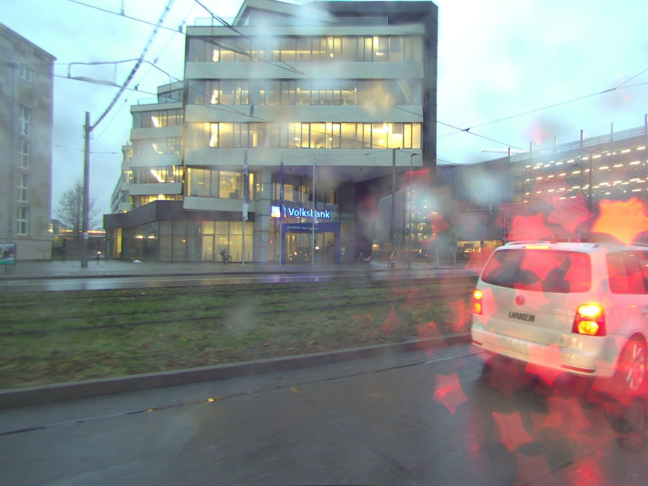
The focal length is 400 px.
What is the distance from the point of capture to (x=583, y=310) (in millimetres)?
4097

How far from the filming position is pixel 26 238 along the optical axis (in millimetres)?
29792

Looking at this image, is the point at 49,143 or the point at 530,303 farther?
the point at 49,143

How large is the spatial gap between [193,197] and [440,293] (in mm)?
28425

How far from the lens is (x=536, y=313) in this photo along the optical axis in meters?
4.34

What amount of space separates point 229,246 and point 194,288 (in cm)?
2573

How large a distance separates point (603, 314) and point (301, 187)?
47875mm

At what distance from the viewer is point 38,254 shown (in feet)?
101

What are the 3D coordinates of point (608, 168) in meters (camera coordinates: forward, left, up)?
(73.20, -53.14, 13.43)

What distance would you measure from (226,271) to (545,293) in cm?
1740

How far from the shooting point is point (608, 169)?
73.4 metres

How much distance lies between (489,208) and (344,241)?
1530 cm

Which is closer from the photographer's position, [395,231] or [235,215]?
[395,231]

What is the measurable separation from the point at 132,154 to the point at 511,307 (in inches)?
2326

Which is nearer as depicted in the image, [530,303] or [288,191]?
[530,303]

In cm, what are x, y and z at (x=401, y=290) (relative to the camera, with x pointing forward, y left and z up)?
(1307, -257, -151)

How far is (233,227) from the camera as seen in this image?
38295 millimetres

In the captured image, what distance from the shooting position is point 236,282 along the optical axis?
14736 mm

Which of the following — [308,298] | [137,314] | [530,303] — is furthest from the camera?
[308,298]

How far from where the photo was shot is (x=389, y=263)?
30.7m

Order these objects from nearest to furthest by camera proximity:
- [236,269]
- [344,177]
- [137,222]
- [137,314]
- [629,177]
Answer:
[137,314] → [236,269] → [344,177] → [137,222] → [629,177]

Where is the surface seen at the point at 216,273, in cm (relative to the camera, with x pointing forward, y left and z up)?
(1910, 514, -141)

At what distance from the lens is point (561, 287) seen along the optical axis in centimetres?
422
